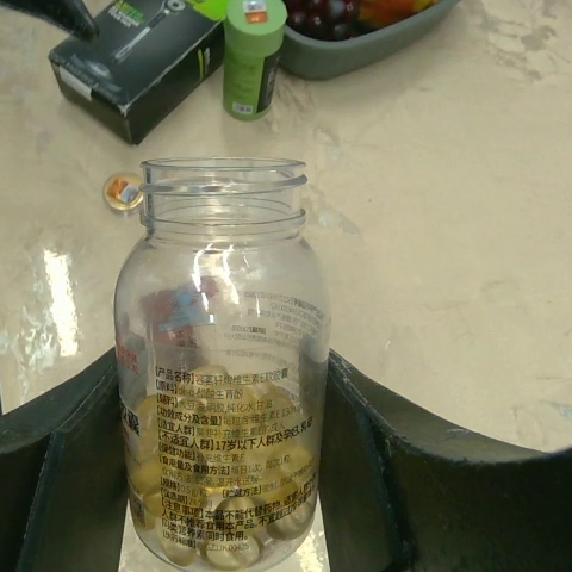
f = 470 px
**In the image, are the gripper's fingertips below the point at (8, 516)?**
No.

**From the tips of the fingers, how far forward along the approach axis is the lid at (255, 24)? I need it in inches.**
About 12.7 inches.

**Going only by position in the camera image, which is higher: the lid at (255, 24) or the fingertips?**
In the camera image, the lid at (255, 24) appears higher than the fingertips.

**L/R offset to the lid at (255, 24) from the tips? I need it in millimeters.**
Probably 22 millimeters right.

